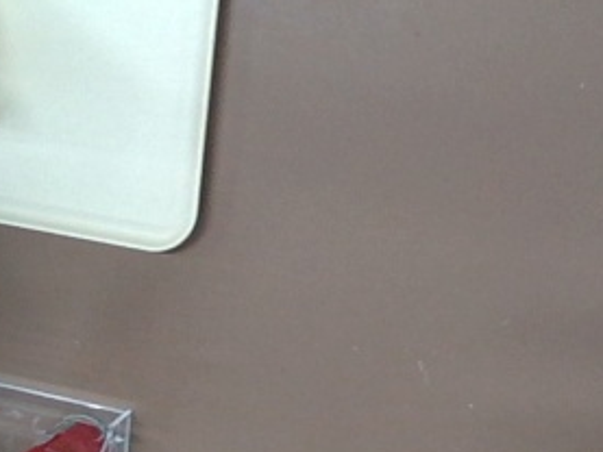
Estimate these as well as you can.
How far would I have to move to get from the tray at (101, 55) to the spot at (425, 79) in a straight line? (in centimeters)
22.3 cm

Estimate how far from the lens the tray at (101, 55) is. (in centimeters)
62.0 cm

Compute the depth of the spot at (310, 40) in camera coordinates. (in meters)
0.588 m

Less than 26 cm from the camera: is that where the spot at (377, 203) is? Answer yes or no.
no

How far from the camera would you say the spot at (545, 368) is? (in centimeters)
60.0 cm

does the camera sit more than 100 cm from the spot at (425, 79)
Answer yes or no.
no

